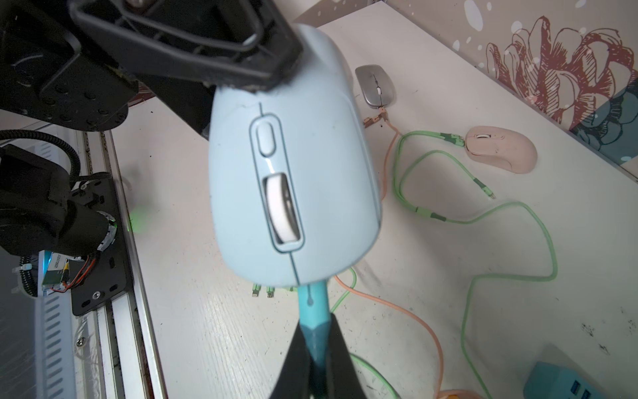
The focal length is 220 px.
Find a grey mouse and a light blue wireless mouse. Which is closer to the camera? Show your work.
Grey mouse: pixel (375, 82), depth ≈ 43.0 cm
Light blue wireless mouse: pixel (295, 205), depth ≈ 6.6 cm
Compare the depths: 6.6 < 43.0
Closer to the camera: light blue wireless mouse
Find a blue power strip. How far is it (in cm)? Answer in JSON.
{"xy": [552, 381], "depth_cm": 23.0}
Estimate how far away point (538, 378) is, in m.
0.243
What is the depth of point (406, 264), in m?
0.310
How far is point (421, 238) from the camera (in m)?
0.324
